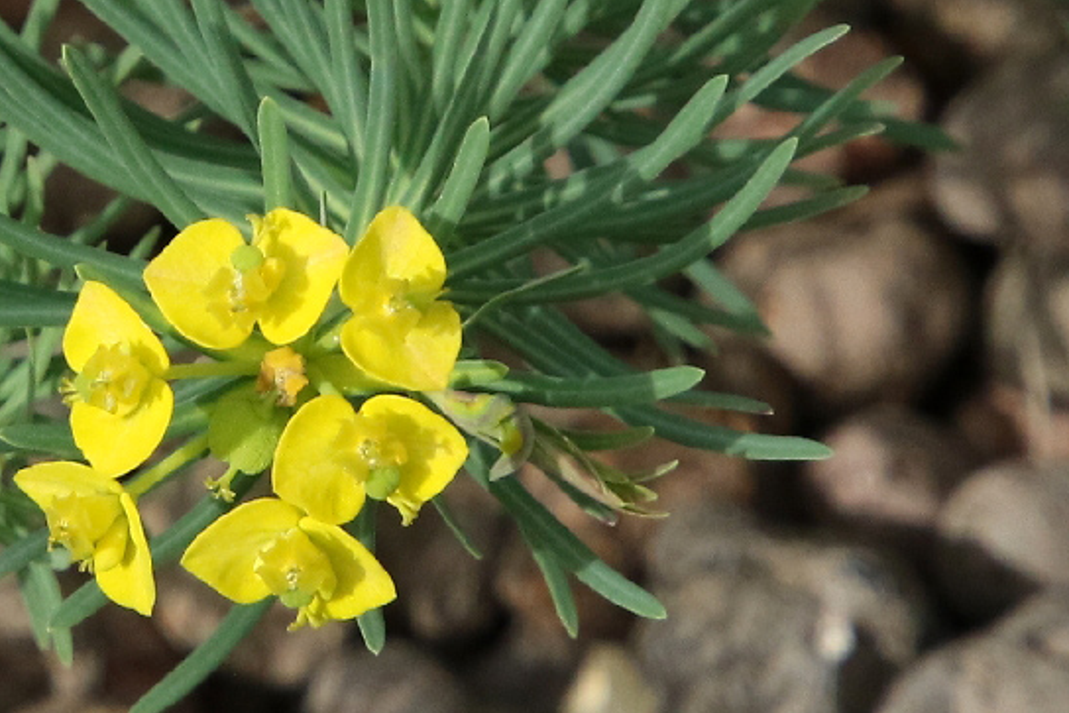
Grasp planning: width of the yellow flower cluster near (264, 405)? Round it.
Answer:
It measures about 3 centimeters.
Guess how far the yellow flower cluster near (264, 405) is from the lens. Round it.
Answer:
15 centimeters or so.
